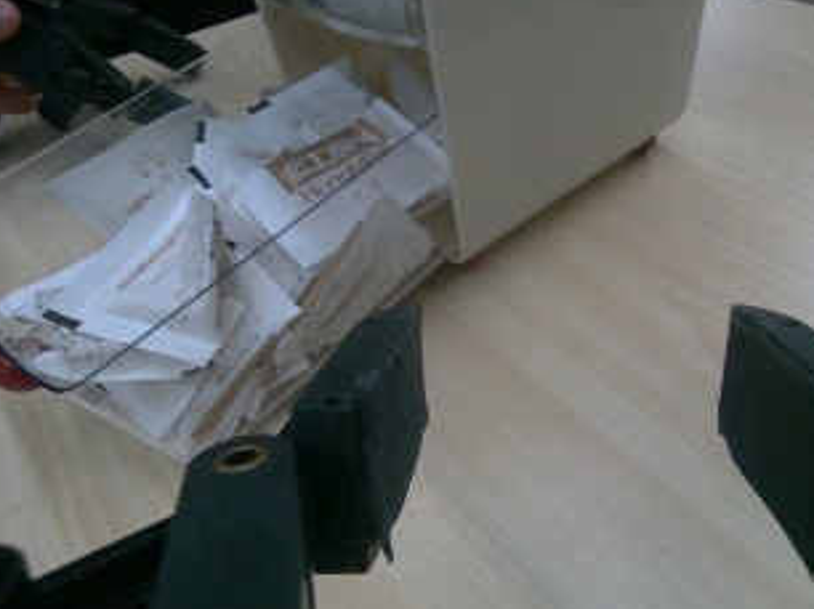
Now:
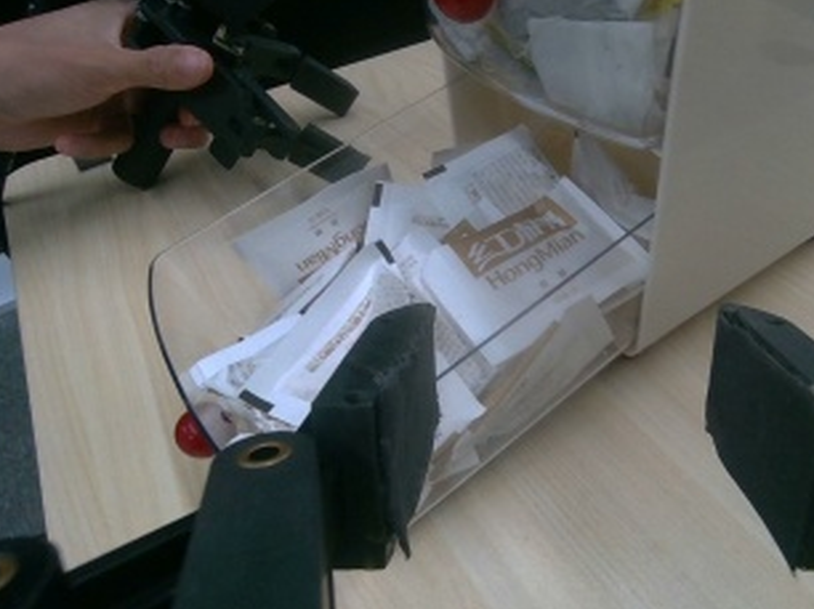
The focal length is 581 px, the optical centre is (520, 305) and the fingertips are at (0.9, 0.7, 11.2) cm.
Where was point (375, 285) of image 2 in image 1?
[190, 208]
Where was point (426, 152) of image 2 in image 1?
[255, 92]
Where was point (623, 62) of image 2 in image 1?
out of view
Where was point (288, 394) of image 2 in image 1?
[97, 312]
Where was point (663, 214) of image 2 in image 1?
[447, 112]
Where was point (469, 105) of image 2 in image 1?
[293, 41]
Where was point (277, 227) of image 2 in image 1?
[97, 169]
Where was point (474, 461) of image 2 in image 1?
[305, 366]
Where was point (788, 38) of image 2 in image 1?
out of view
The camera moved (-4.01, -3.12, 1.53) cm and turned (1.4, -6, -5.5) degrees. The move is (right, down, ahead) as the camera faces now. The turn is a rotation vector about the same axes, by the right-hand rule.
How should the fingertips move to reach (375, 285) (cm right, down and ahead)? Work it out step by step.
Same point in image 1: (190, 208)
Lens distortion: small
Corrected for the turn = (190, 208) rotated by (-1.4, 6, 5.5) degrees = (277, 200)
Parallax in x = 277 − 375 = -98 px
Pixels from centre = 277 − 520 = -243 px
Depth = (focal length × move right − pixels from centre × move ahead) ÷ parallax = (581 × (-4.01) − (-243) × 1.53) ÷ (-98) = (-2329.81 − (-371.79)) ÷ (-98) = -1958.02 ÷ (-98) = 20.0 cm
Right of the camera = (x − centre x) × depth ÷ focal length = (375 − 520) × 20.0 ÷ 581 = -5.0 cm
Down from the camera = (y − centre y) × depth ÷ focal length = (285 − 305) × 20.0 ÷ 581 = -0.7 cm
Offset = (right, down, depth) − fingertips = (-5.0, -0.7, 20.0) − (0.9, 0.7, 11.2) = (-5.9, -1.4, 8.8) cm
Would the fingertips close on that exact spot? no
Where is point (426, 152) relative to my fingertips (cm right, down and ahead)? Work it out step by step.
Same point in image 1: (255, 92)
Lens distortion: small
Corrected for the turn = (255, 92) rotated by (-1.4, 6, 5.5) degrees = (347, 95)
Parallax in x = 347 − 426 = -79 px
Pixels from centre = 347 − 520 = -173 px
Depth = (focal length × move right − pixels from centre × move ahead) ÷ parallax = (581 × (-4.01) − (-173) × 1.53) ÷ (-79) = (-2329.81 − (-264.69)) ÷ (-79) = -2065.12 ÷ (-79) = 26.1 cm
Right of the camera = (x − centre x) × depth ÷ focal length = (426 − 520) × 26.1 ÷ 581 = -4.2 cm
Down from the camera = (y − centre y) × depth ÷ focal length = (152 − 305) × 26.1 ÷ 581 = -6.9 cm
Offset = (right, down, depth) − fingertips = (-4.2, -6.9, 26.1) − (0.9, 0.7, 11.2) = (-5.1, -7.6, 14.9) cm
Would the fingertips close on that exact spot? no
